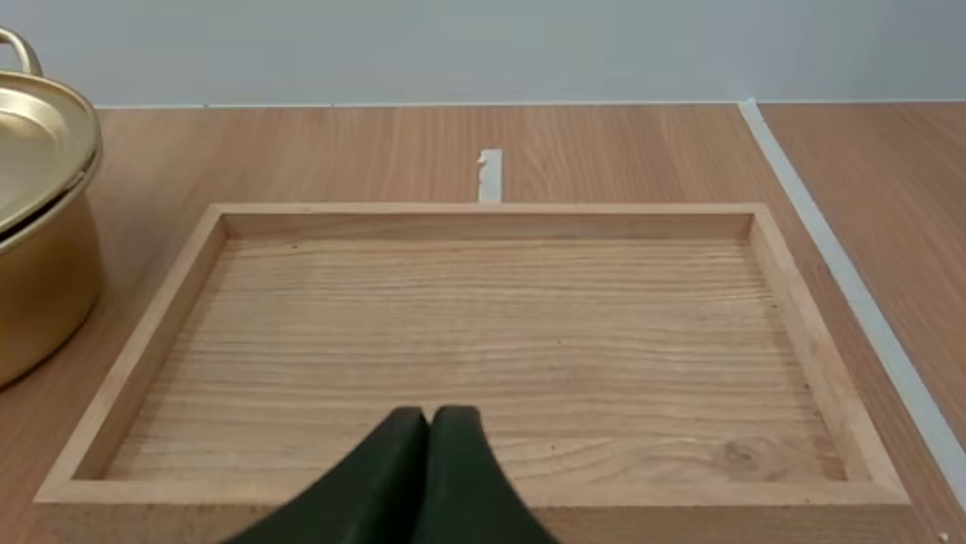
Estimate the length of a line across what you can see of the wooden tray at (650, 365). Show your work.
Actual span ~ 25.8 cm
Edge pixels: (107, 377), (848, 377)
Span in pixels = 848 - 107 = 741 px
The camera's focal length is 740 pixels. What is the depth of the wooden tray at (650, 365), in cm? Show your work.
Distance from the camera = focal length * actual span / span in pixels = 740 * 25.8 / 741 = 25.8 cm
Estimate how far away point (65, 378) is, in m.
0.29
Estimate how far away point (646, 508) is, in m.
0.22
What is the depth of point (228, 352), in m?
0.29
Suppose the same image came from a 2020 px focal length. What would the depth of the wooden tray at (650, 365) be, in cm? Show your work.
Distance from the camera = focal length * actual span / span in pixels = 2020 * 25.8 / 741 = 70.3 cm
